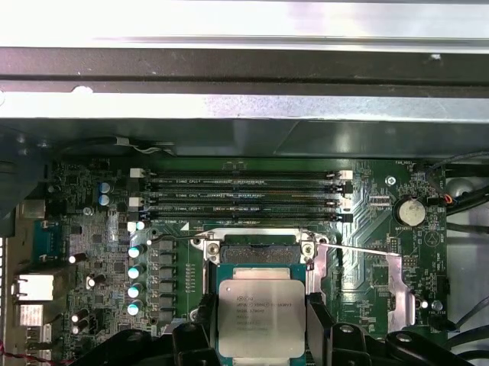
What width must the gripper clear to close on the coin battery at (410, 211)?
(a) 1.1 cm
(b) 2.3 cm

(b)

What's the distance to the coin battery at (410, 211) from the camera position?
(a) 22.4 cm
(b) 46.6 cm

(a)

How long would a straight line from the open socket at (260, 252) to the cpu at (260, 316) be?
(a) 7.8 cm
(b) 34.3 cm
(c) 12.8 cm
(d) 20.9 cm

(a)

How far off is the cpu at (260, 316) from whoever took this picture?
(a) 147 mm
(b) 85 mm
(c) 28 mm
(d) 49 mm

(a)

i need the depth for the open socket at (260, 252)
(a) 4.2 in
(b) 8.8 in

(b)

